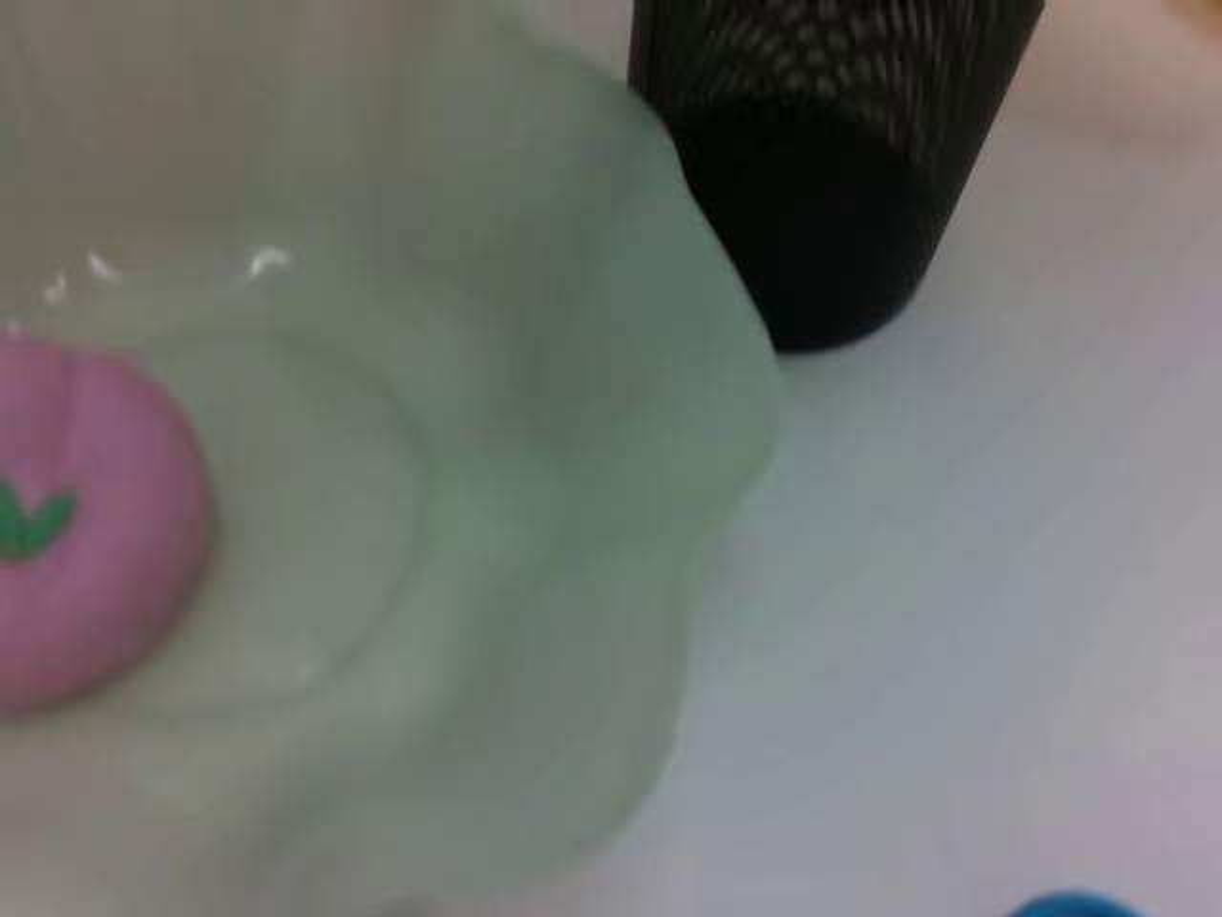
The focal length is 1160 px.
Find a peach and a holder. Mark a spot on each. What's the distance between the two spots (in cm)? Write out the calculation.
Peach: pixel (86, 545), depth ≈ 21.7 cm
Holder: pixel (821, 155), depth ≈ 22.7 cm
Difference in the image plane ≈ 15.7 cm
Depth difference = 22.7 - 21.7 = 1.0 cm
Total distance = √(difference in the image plane² + depth difference²) = √(15.7² + 1.0²) = 15.7 cm
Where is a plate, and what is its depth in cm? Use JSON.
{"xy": [575, 575], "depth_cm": 24.4}
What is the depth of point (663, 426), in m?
0.241
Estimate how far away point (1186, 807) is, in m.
0.232
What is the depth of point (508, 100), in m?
0.250
